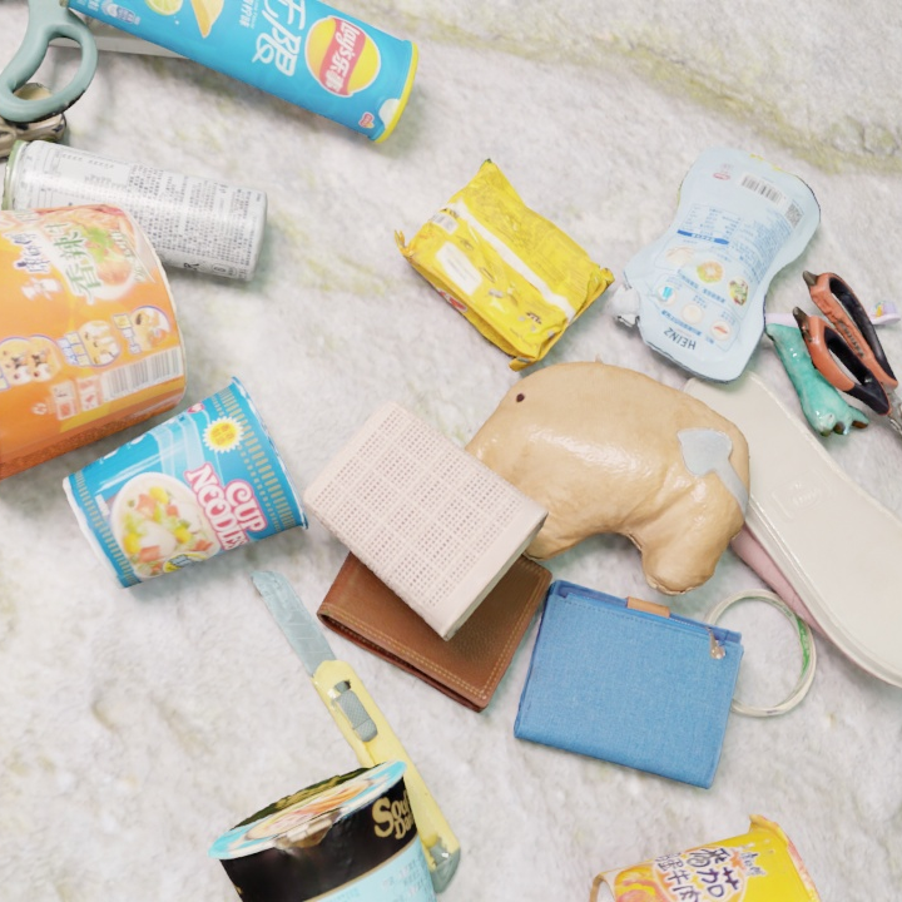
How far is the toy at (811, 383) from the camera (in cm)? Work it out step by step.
Edge pixels: (769, 314), (859, 427)
Physical size ≈ 10.6 cm
Apparent size = √((859 − 769)² + (427 − 314)²) = 144 px
Focal length ≈ 1150 px
Distance = focal length × physical size / apparent size = 1150 × 10.6 / 144 = 84.7 cm
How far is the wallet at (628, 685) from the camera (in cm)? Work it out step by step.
Edge pixels: (530, 657), (730, 711)
Physical size ≈ 13.2 cm
Apparent size = √((730 − 530)² + (711 − 657)²) = 207 px
Distance = focal length × physical size / apparent size = 1150 × 13.2 / 207 = 73.3 cm
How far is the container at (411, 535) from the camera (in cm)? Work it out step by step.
Edge pixels: (343, 447), (500, 579)
Physical size ≈ 11.8 cm
Apparent size = √((500 − 343)² + (579 − 447)²) = 205 px
Distance = focal length × physical size / apparent size = 1150 × 11.8 / 205 = 66.2 cm
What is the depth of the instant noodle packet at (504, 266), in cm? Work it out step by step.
Edge pixels: (445, 203), (568, 327)
Physical size ≈ 11.9 cm
Apparent size = √((568 − 445)² + (327 − 203)²) = 175 px
Distance = focal length × physical size / apparent size = 1150 × 11.9 / 175 = 78.2 cm
